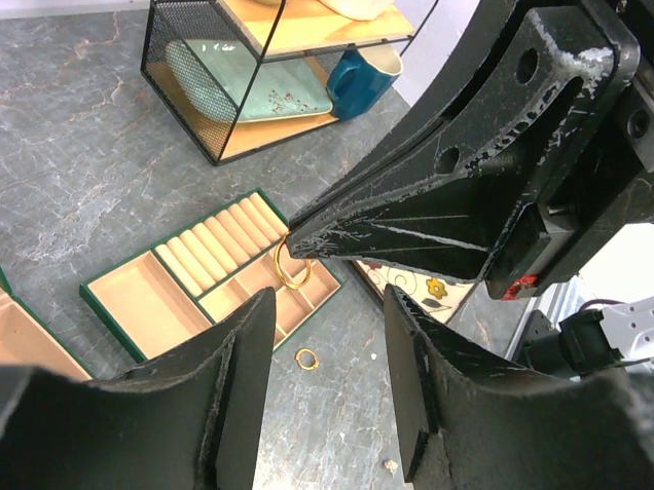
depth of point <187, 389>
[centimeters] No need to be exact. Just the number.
6
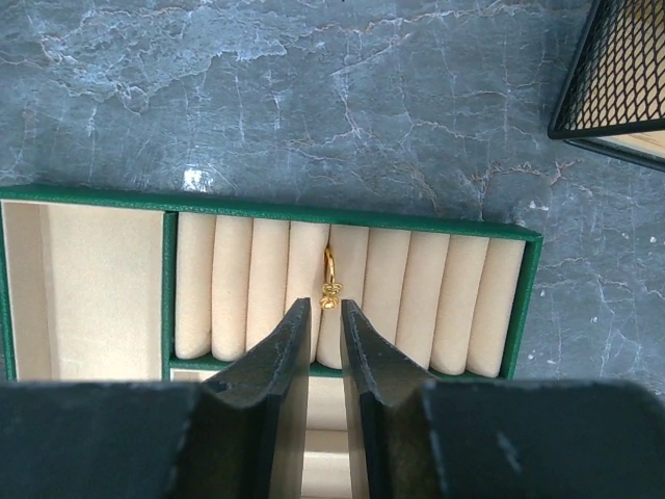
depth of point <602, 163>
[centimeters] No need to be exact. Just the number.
18
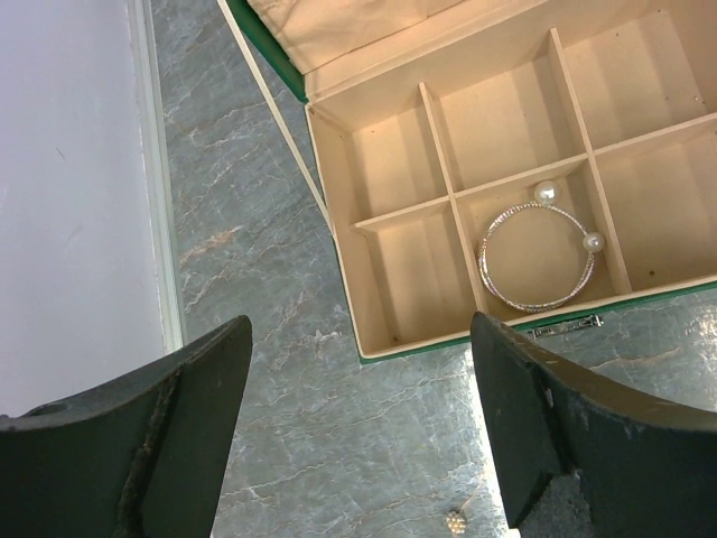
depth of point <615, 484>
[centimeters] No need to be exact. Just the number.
6
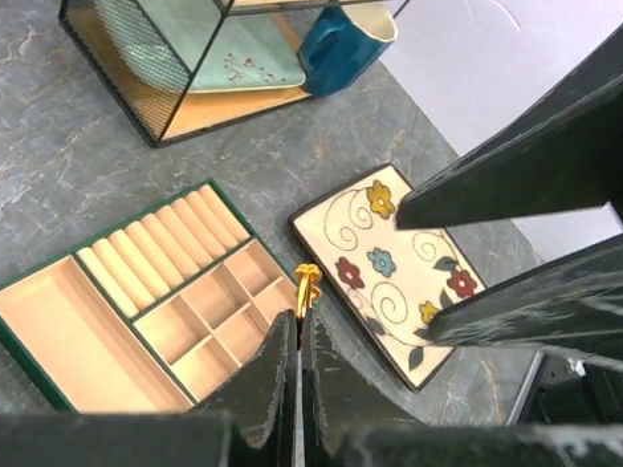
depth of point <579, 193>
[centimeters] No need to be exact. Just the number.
17
